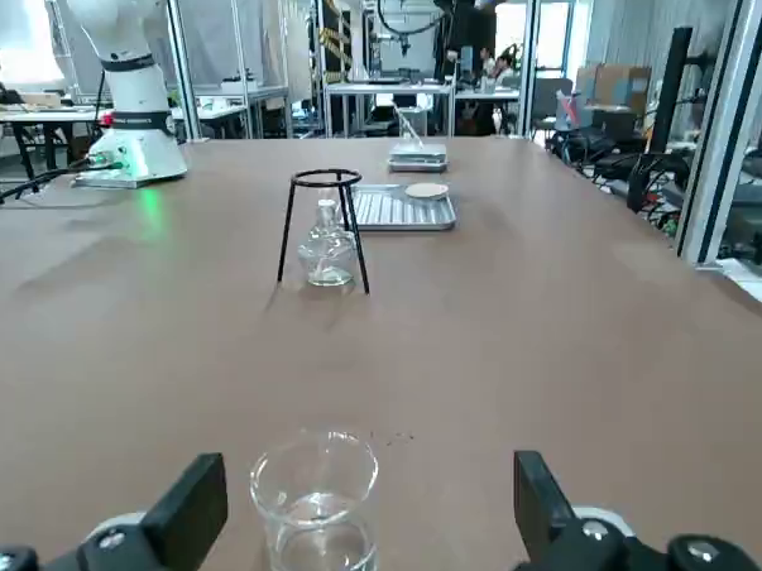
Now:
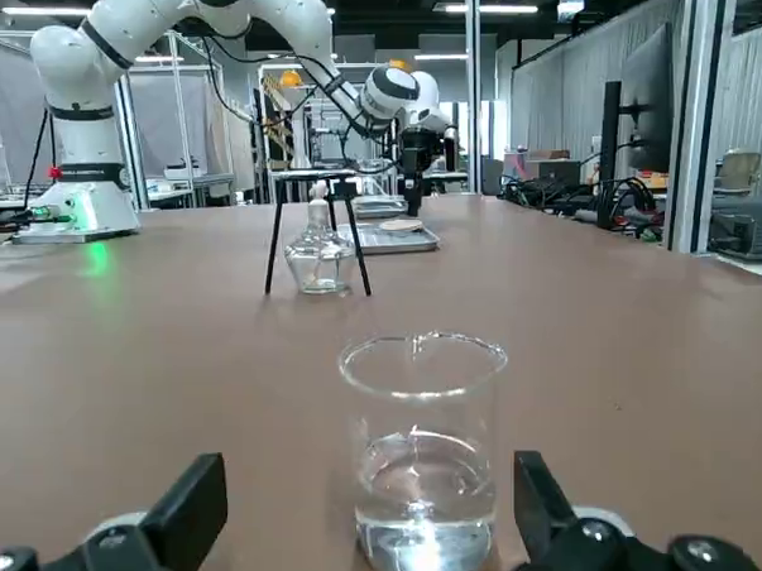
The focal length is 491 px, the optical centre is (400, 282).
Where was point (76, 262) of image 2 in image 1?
[128, 214]
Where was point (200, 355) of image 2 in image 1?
[208, 360]
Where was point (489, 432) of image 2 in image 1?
[409, 482]
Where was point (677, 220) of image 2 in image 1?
[690, 226]
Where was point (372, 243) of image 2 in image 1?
[392, 215]
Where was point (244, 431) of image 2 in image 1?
[224, 453]
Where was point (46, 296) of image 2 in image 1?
[97, 266]
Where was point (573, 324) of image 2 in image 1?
[536, 354]
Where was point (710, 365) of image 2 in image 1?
[635, 425]
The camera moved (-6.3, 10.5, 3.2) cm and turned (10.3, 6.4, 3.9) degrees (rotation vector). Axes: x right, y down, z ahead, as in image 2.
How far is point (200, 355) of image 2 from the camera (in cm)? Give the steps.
Match in image 1: (208, 360)
Lens distortion: small
Corrected for the turn = (208, 360) rotated by (-10.3, -6.4, -3.9) degrees = (139, 478)
Disparity in y = 478 - 355 = 123 px
Pixels from centre = 478 - 282 = 196 px
Depth = (focal length * move down - pixels from centre * move ahead) / disparity = (491 * 10.5 - 196 * 3.2) / 123 = (5155.5 - 627.2) / 123 = 4528.3 / 123 = 36.8 cm
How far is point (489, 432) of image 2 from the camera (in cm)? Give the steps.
Match in image 1: (409, 482)
Lens distortion: small
Corrected for the turn = (409, 482) rotated by (-10.3, -6.4, -3.9) degrees = (370, 596)
Disparity in y = 596 - 432 = 164 px
Pixels from centre = 596 - 282 = 314 px
Depth = (focal length * move down - pixels from centre * move ahead) / disparity = (491 * 10.5 - 314 * 3.2) / 164 = (5155.5 - 1004.8) / 164 = 4150.7 / 164 = 25.3 cm
